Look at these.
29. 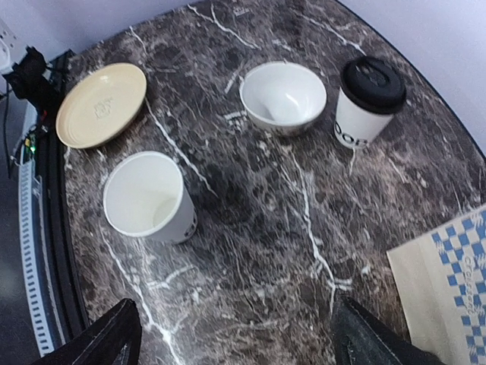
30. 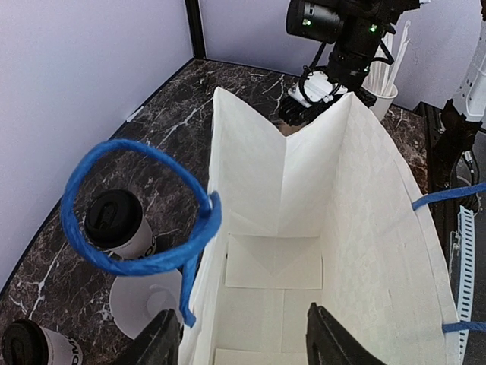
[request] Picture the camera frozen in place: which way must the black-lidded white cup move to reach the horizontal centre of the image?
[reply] Right
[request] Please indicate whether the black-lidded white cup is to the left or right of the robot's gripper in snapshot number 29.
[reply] Right
